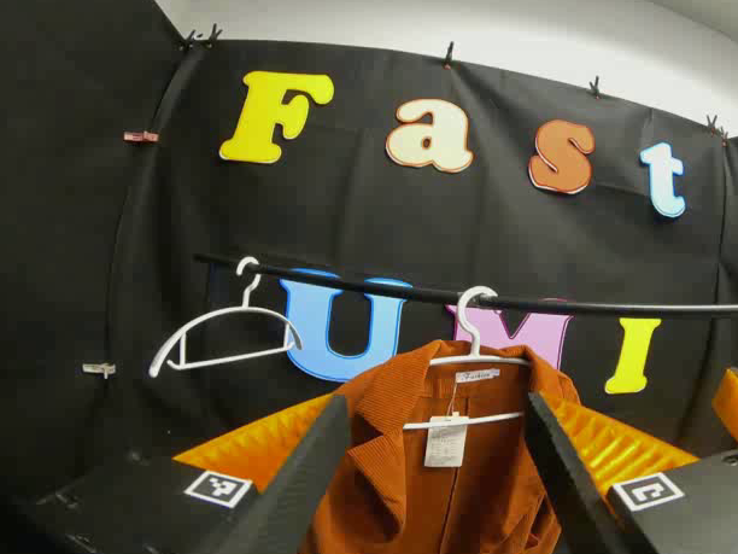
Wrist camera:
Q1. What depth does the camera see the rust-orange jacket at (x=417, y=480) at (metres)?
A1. Close to 0.44 metres.

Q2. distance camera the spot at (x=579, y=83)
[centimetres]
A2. 98 centimetres or so.

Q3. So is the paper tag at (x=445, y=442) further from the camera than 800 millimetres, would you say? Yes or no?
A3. no

